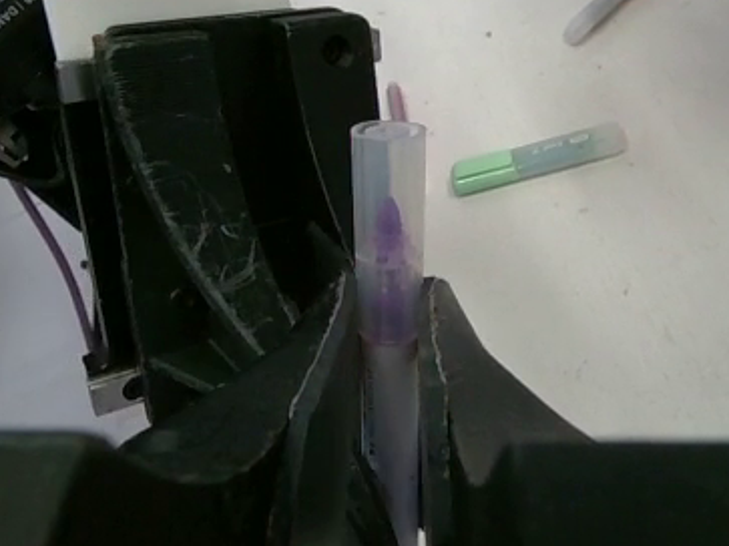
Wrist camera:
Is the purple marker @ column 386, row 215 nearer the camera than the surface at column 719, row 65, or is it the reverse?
purple marker @ column 386, row 215
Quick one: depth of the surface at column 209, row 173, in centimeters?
16.7
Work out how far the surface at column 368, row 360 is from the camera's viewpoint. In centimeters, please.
14.5
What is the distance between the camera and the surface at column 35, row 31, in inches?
9.4
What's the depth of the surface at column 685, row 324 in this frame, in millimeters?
426
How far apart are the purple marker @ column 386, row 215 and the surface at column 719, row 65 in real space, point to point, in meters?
0.461
